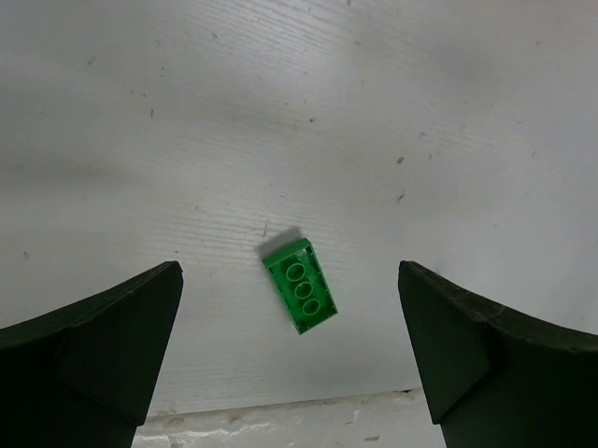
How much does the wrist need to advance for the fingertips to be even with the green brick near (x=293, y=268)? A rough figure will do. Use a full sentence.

The approach depth from the fingertips to the green brick near (x=293, y=268) is about 5 centimetres.

